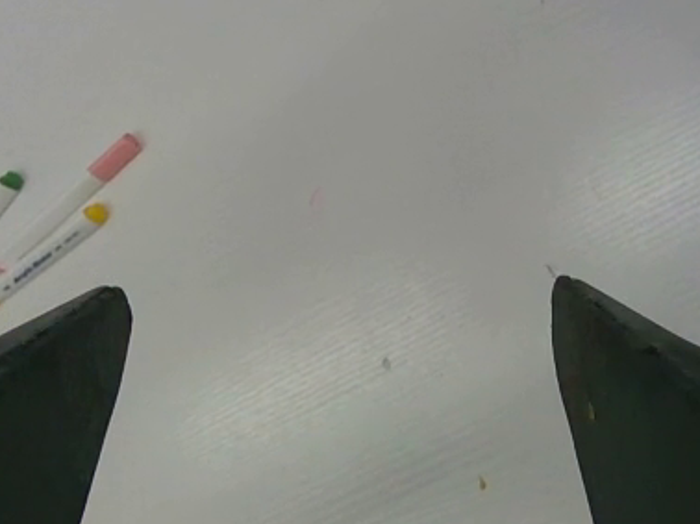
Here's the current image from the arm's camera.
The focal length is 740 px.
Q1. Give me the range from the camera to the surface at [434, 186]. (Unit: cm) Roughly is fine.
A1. roughly 35 centimeters

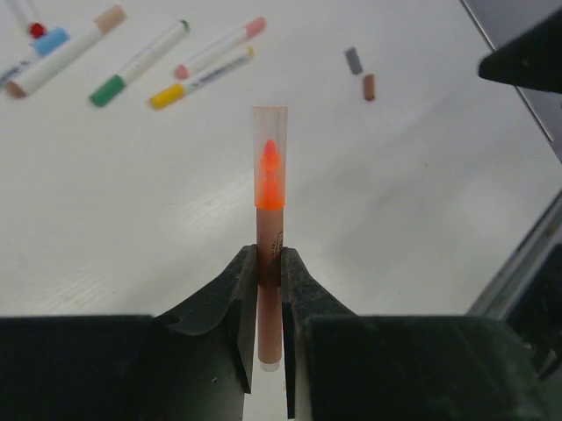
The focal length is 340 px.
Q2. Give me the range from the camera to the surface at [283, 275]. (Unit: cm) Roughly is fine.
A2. roughly 11 centimeters

